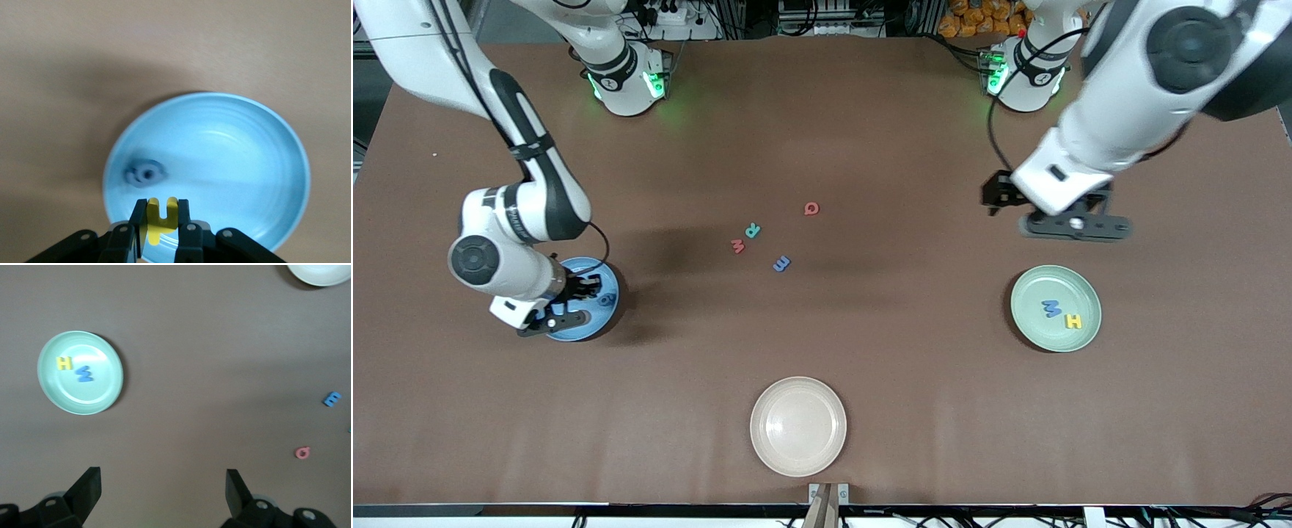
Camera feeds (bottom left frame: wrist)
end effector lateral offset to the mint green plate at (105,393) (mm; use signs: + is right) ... -170
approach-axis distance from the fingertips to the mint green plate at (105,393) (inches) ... 14
